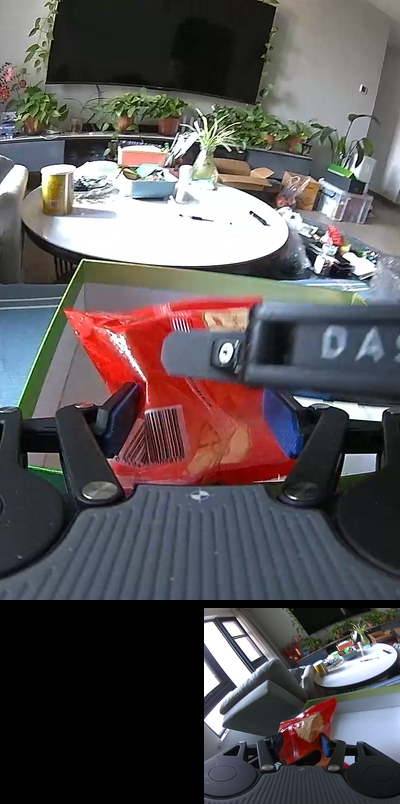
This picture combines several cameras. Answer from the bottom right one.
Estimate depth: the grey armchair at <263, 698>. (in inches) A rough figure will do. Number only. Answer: 18
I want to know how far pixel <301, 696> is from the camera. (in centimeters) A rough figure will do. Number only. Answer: 67
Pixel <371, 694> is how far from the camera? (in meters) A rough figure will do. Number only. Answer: 0.22
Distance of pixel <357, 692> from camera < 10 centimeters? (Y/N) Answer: N
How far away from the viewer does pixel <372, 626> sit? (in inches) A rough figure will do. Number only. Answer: 57
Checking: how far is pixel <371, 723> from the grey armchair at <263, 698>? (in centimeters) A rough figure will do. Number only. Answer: 41
